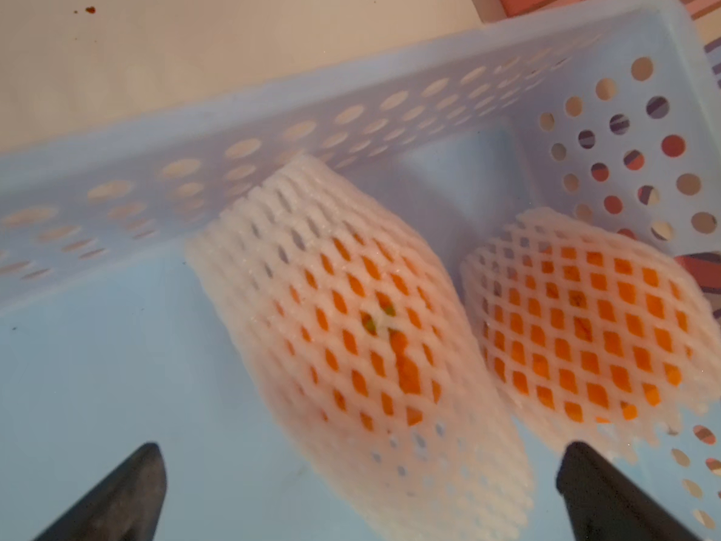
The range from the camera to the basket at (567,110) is 0.18 m.
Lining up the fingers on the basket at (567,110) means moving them 0.09 m to the right and 0.05 m up.
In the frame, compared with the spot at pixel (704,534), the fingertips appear higher.
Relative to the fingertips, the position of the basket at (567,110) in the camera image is higher.
